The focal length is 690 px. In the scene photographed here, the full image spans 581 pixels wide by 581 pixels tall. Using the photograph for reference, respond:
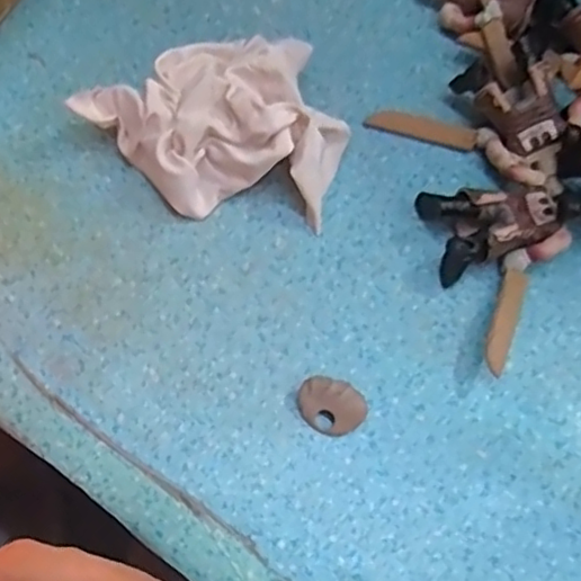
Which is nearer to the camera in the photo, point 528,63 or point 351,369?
point 351,369

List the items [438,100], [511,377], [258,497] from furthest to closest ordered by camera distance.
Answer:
[438,100] → [511,377] → [258,497]

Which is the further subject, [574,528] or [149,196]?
[149,196]

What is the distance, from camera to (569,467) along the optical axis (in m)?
0.25

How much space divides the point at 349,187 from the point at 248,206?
42mm

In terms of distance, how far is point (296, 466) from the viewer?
0.794ft

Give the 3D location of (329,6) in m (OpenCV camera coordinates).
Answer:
(0.016, -0.125, 0.323)

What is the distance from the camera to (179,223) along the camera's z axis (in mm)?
277

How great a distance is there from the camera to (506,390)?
0.26 meters

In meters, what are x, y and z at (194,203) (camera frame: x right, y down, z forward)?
(-0.038, -0.034, 0.272)

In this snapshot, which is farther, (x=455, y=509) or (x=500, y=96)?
(x=500, y=96)

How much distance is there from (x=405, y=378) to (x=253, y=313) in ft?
0.20

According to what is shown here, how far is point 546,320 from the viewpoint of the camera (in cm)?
27.3

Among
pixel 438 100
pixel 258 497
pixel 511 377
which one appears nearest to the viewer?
pixel 258 497

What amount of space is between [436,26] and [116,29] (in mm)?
140

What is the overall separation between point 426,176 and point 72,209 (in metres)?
0.14

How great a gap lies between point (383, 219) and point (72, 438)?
0.485ft

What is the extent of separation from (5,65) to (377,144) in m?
0.16

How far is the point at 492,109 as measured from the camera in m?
0.29

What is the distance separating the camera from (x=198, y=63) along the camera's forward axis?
0.28 meters

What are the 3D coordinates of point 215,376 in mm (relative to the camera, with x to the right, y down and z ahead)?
(-28, 32, 252)

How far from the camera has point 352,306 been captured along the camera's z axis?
26.8 centimetres

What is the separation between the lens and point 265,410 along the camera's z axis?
0.817 feet
